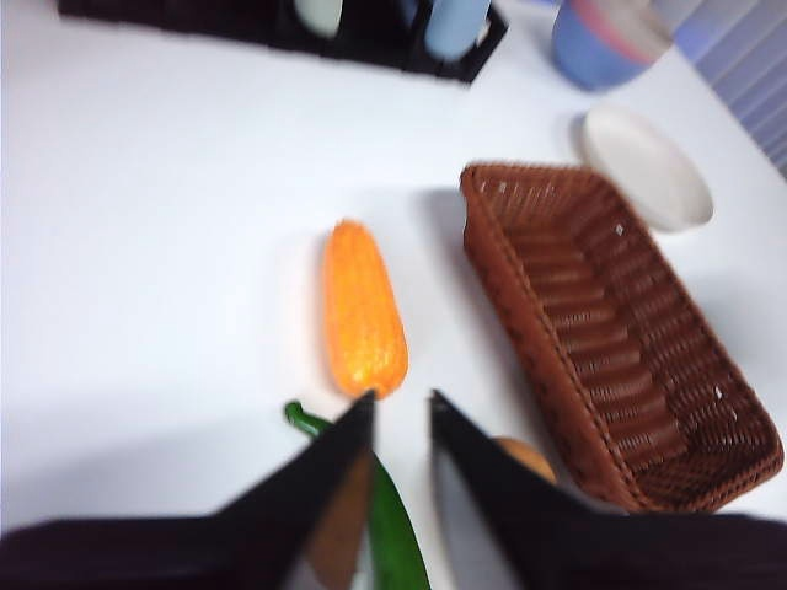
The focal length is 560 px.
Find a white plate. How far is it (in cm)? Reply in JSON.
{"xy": [646, 166], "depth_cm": 72.9}
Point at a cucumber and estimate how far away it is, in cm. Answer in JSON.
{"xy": [394, 530], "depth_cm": 29.2}
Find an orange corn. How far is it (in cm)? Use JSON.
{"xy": [359, 309], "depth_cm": 34.2}
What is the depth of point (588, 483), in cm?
35.8
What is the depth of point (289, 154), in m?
0.452
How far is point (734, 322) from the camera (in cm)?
61.7
